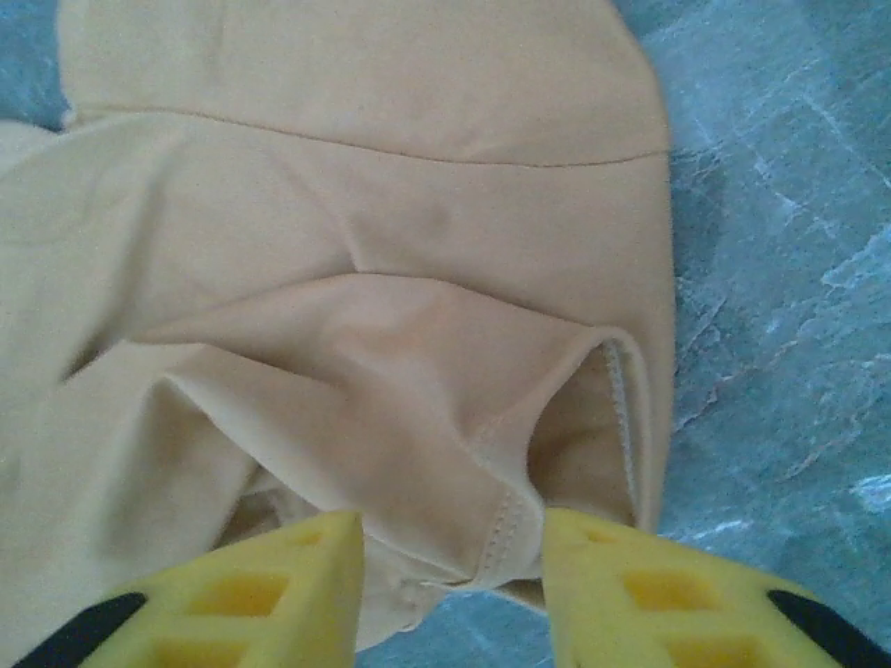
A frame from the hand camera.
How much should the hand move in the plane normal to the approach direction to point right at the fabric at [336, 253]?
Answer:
You'd move 0.032 m to the left and 0.025 m up.
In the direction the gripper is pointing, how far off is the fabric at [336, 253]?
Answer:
Estimated 0.077 m.
